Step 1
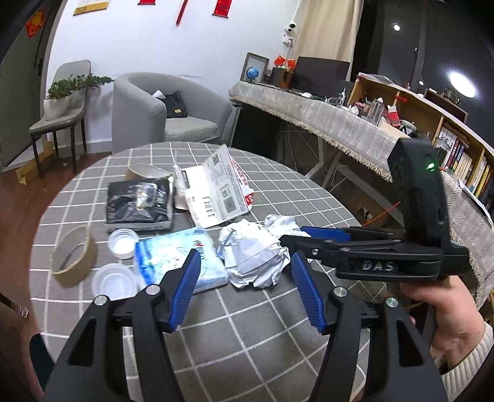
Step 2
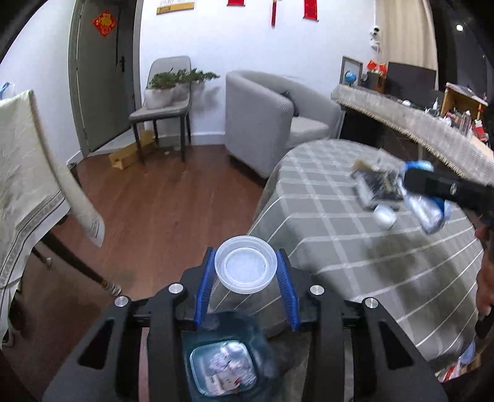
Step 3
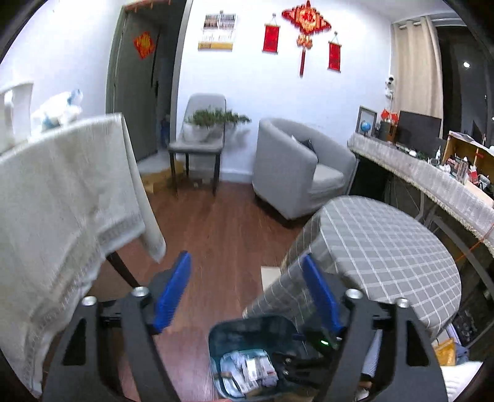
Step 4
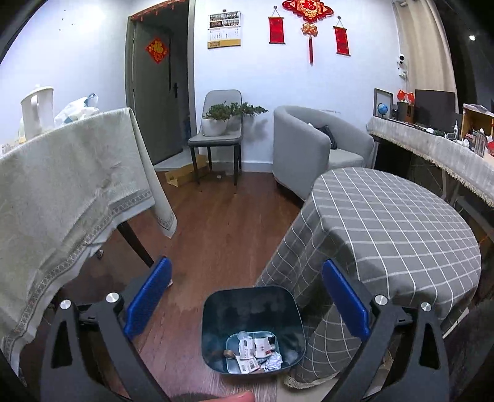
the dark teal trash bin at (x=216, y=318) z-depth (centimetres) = 46.4
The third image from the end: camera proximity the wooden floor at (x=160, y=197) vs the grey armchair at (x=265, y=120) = grey armchair
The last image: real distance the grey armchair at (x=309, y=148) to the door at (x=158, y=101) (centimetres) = 211.3
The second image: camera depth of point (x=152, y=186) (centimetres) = 110.1
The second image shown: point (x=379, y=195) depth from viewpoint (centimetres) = 19.3
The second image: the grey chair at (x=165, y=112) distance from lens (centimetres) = 100.3
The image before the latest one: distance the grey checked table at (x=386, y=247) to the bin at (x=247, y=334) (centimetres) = 45.0
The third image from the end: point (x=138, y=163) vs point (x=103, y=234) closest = point (x=103, y=234)
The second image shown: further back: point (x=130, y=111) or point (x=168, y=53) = point (x=130, y=111)
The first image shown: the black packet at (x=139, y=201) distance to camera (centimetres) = 16.9
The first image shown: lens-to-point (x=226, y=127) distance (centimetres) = 154.7
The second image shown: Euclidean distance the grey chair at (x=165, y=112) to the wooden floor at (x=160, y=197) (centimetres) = 53.5
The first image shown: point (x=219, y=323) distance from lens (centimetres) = 12.5
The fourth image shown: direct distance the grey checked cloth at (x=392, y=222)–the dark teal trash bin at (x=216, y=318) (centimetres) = 49.7
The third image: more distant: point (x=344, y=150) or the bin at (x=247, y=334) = point (x=344, y=150)
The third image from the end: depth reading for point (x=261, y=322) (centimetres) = 27.2
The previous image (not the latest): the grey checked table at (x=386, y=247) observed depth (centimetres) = 33.7
